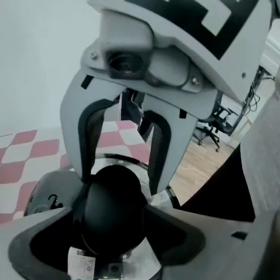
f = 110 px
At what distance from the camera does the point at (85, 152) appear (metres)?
0.100
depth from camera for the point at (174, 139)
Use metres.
0.109
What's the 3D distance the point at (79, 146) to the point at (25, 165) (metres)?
0.212
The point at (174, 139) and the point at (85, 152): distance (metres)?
0.089
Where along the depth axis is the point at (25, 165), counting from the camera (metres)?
0.157
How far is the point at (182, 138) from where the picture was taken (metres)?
0.110
